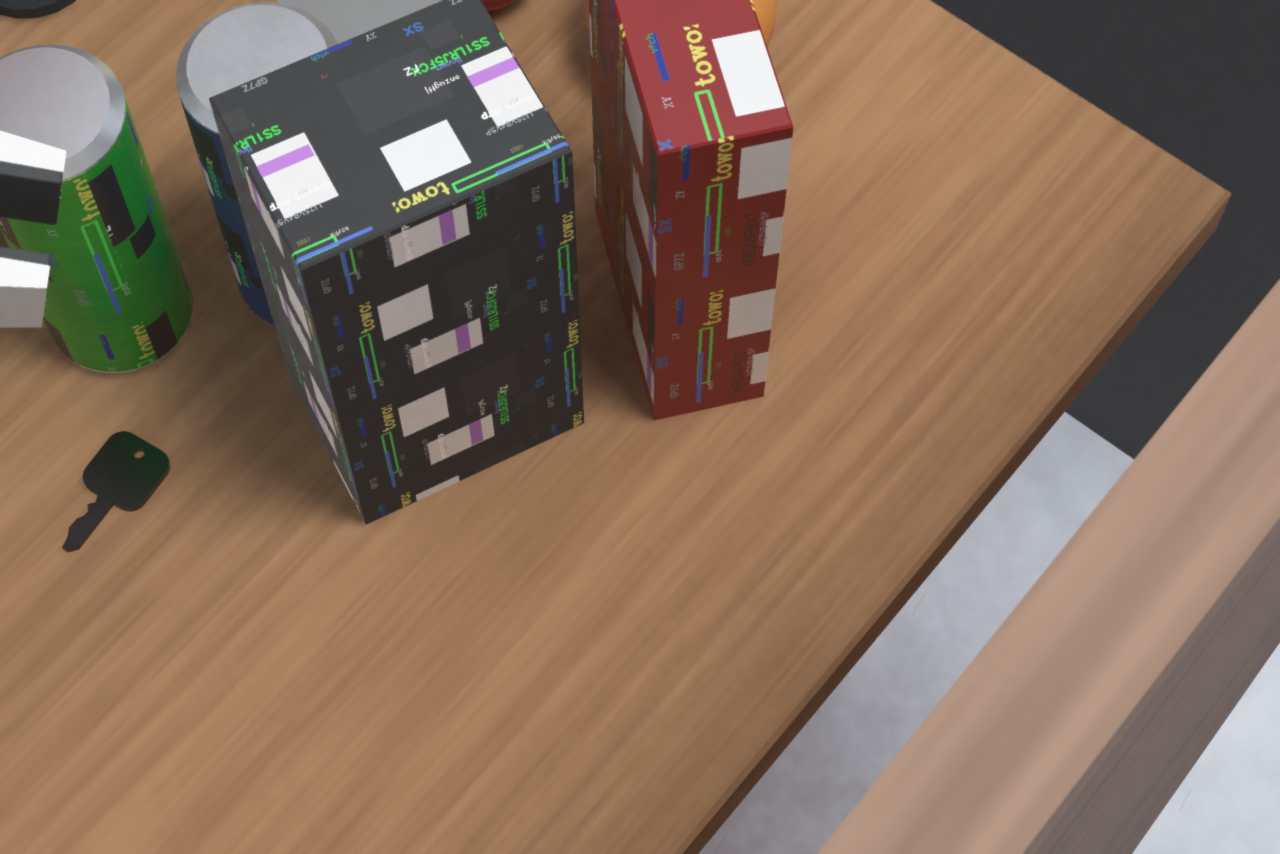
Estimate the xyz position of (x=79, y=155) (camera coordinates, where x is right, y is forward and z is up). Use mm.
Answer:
(-174, 716, 84)

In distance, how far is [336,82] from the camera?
2.214 feet

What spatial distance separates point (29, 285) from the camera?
0.41 metres

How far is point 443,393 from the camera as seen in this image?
0.75 m

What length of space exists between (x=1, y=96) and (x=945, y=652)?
1071 mm

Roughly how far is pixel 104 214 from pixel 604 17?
0.17 meters

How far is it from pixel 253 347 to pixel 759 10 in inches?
8.74

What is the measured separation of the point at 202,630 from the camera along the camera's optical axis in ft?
2.59

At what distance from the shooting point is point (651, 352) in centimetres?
78.5

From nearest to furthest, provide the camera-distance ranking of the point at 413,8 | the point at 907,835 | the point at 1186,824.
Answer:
the point at 907,835 → the point at 413,8 → the point at 1186,824

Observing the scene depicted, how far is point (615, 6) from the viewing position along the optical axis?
2.269 ft

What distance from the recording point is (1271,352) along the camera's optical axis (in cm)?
32.2

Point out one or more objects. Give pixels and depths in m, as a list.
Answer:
- can (102,214): 0.741 m
- key (118,482): 0.810 m

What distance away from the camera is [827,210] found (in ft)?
2.83

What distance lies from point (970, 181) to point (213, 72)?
0.30 metres

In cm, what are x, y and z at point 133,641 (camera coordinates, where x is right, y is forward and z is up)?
(-17.3, 78.7, -7.3)

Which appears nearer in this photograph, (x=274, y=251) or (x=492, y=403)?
(x=274, y=251)

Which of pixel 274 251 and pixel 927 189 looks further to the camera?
pixel 927 189
